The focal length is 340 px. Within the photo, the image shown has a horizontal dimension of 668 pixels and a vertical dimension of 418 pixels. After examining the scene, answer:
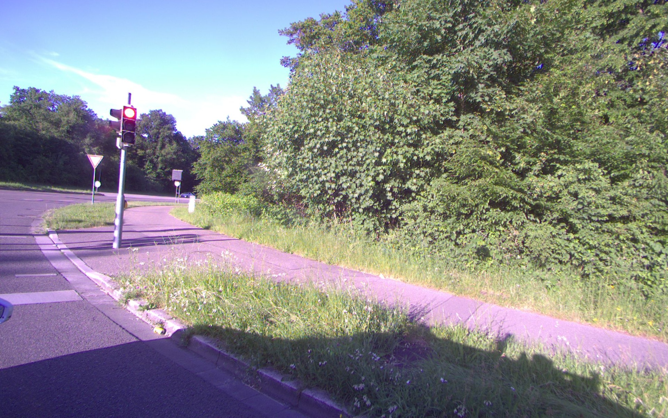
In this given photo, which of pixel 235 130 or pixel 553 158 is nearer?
pixel 553 158

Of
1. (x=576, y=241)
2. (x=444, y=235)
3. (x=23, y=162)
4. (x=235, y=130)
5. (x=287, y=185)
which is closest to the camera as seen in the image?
(x=576, y=241)

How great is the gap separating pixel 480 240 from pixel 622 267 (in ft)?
8.57

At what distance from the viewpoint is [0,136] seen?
51.7m

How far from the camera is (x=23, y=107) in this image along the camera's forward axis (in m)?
76.6

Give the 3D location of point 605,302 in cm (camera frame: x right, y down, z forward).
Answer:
(477, 143, 608)

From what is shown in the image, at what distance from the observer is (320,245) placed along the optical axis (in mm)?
9138

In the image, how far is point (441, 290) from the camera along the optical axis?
271 inches

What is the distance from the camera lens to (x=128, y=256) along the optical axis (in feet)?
24.5

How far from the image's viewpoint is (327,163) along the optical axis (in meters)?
10.4

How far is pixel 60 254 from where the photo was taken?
7.17m

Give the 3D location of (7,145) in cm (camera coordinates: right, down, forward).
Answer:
(-4987, -1070, 5222)

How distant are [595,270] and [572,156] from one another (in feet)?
7.97

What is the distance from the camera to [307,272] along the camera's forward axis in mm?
7389

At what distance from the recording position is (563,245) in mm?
6953

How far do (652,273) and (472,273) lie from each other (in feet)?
10.2

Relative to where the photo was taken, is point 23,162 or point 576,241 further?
point 23,162

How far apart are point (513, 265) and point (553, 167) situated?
256 centimetres

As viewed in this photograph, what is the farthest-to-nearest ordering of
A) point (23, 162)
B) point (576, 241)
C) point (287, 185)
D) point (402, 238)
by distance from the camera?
point (23, 162)
point (287, 185)
point (402, 238)
point (576, 241)

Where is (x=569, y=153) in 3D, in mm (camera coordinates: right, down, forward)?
(5006, -1332, 7353)

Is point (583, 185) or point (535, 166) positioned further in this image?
point (535, 166)

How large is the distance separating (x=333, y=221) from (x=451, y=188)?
5.85 meters

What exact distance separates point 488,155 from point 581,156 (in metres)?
1.83
